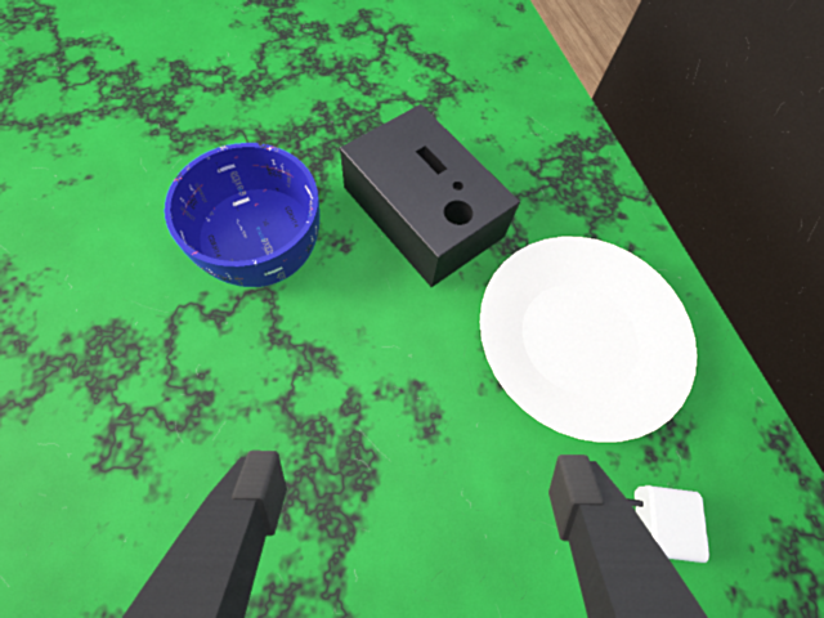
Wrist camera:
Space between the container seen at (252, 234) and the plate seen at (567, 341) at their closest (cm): 13
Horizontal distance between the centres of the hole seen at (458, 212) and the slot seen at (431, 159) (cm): 5
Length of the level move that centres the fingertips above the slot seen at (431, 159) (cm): 24
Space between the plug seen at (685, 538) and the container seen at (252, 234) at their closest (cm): 27
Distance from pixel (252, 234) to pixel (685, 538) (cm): 36
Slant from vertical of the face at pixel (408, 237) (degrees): 0
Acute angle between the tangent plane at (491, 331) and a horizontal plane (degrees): 22
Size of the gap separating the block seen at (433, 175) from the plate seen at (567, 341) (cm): 2
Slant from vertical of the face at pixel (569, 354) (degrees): 90
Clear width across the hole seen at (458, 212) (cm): 2
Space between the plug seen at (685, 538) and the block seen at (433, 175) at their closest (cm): 19
